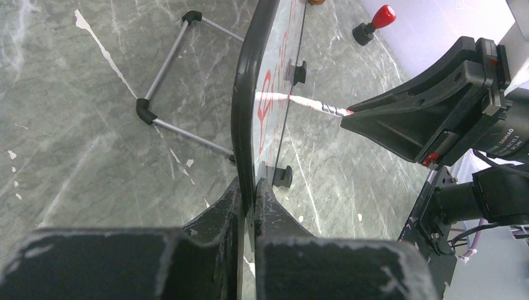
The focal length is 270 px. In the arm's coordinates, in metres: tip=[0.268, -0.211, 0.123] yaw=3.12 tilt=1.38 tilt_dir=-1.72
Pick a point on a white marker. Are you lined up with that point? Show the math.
White marker: pixel (322, 107)
Spot straight below the gripper: (186, 219)
Error right in the picture ≈ 0.106 m
Error up in the picture ≈ 0.117 m
Picture right, in the arm's axes = (cos(yaw), sin(yaw)) = (cos(3.12), sin(3.12)) = (-1.000, 0.022)
Picture up, in the arm's axes = (-sin(yaw), cos(yaw)) = (-0.022, -1.000)
Move = error right · picture right + error up · picture up = 0.106 · (-1.000, 0.022) + 0.117 · (-0.022, -1.000) = (-0.109, -0.115) m
Target = tip + move = (0.268, -0.211) + (-0.109, -0.115) = (0.159, -0.326) m
Length of the move = √((-0.109)² + (-0.115)²) = 0.158 m
Lined up (within 0.02 m)? 0.158 ≥ 0.02, so no
